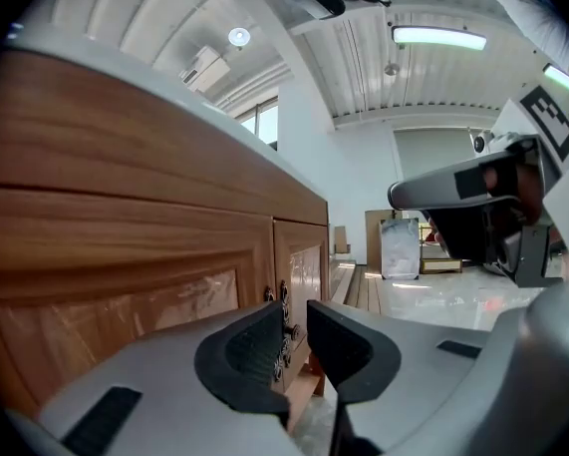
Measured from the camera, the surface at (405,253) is 172 centimeters away.
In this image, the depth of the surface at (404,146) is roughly 221 centimeters.
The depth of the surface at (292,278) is 24 centimeters.
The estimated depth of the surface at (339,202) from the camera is 274 centimeters.
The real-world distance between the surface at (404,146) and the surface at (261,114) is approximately 426 centimeters.
